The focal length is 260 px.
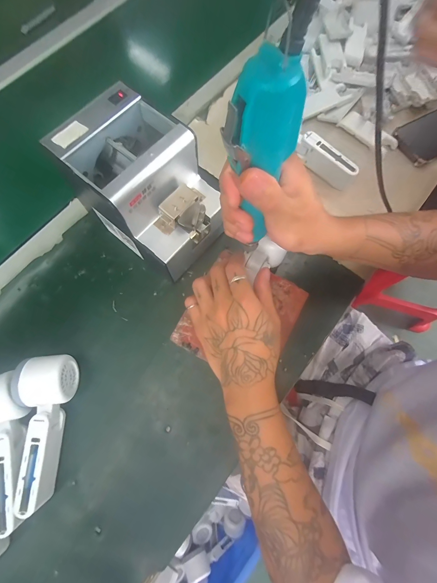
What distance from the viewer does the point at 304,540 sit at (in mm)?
241

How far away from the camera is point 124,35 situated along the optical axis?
758 millimetres

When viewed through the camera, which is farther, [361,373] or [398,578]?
[361,373]

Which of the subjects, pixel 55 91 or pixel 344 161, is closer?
pixel 344 161

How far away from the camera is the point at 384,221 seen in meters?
0.292

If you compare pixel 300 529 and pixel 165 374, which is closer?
pixel 300 529

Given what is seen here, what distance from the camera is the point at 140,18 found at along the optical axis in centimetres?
75.7

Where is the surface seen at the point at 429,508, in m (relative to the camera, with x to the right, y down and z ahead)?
(0.203, 0.209, 0.252)

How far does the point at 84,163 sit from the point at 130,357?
9.68 inches

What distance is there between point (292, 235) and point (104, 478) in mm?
352

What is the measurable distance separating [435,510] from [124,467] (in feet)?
1.075

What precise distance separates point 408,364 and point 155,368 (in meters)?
0.417

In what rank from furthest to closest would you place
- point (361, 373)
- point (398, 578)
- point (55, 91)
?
point (55, 91) > point (361, 373) > point (398, 578)

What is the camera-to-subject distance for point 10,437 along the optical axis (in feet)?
0.964

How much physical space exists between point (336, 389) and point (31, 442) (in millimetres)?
454

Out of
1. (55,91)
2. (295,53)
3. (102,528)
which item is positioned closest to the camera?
(295,53)

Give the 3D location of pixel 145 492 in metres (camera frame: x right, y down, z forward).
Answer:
(-0.090, 0.247, 0.318)

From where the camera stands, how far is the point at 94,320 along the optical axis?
377 millimetres

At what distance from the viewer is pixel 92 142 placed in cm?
30.1

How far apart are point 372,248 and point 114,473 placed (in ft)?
1.312

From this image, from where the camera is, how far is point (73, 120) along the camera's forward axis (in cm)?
29.6

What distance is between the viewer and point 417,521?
0.840 feet

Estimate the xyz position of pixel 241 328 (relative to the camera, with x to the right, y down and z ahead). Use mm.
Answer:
(24, 39, 273)
